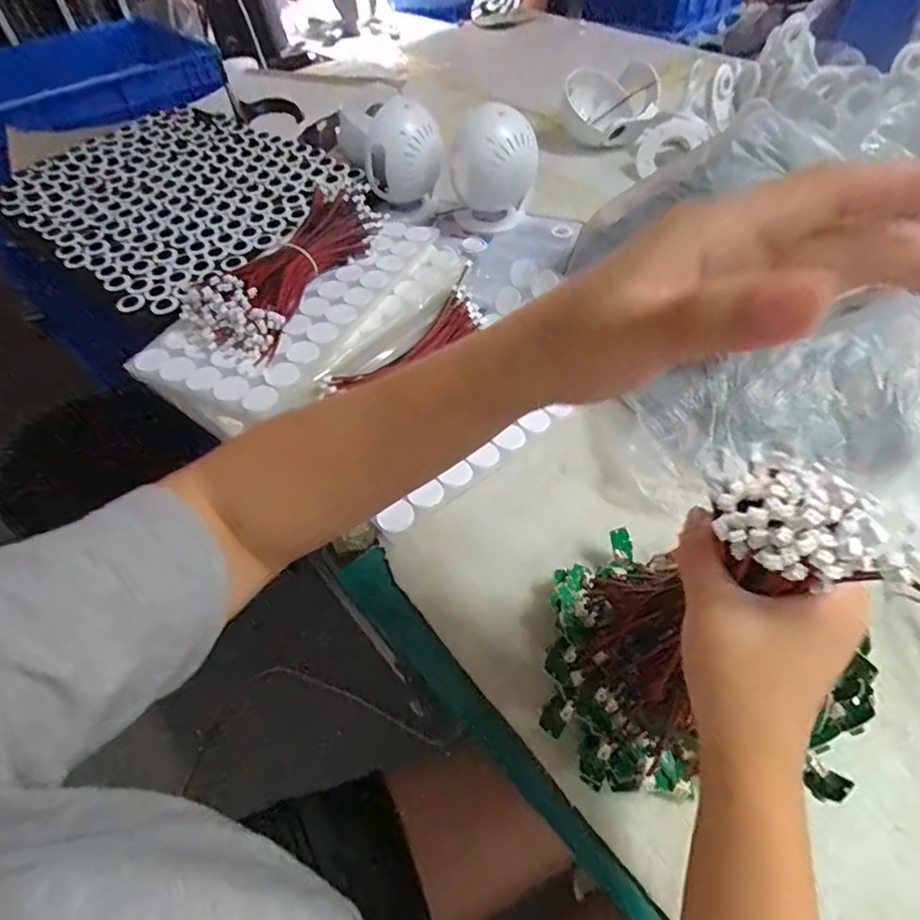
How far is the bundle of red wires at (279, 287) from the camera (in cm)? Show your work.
Edges: (208, 347), (362, 194)
Actual size: about 21.7 cm
Apparent size = sqrt((362 - 208)^2 + (347 - 194)^2) = 217 px
Focal length: about 540 px
Distance = focal length * actual size / apparent size = 540 * 21.7 / 217 = 54.0 cm
